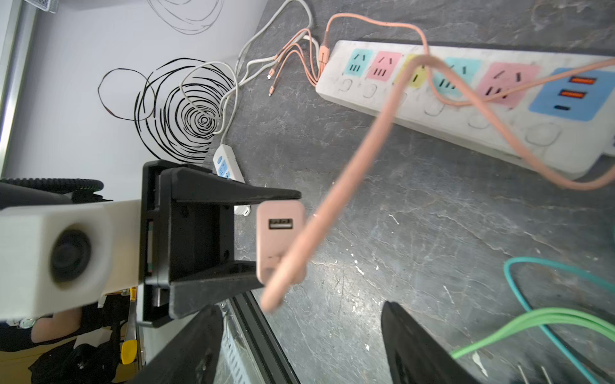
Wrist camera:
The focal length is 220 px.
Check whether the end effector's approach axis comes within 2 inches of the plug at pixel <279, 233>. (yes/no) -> Yes.
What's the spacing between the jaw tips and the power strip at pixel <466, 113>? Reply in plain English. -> Approximately 8.7 inches.
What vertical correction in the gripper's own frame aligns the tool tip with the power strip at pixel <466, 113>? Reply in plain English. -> Go 2.3 inches up.
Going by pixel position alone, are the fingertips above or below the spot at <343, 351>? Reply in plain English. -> The fingertips appear above the spot at <343, 351> in the image.
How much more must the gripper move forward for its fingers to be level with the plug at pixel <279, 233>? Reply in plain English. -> About 1.0 inches along the axis.
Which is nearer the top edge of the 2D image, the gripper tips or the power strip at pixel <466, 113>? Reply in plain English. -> The power strip at pixel <466, 113> is nearer the top of the 2D image than the gripper tips.
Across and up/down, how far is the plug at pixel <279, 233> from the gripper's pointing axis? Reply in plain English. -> Move the gripper 0.4 inches left and 0.9 inches up.
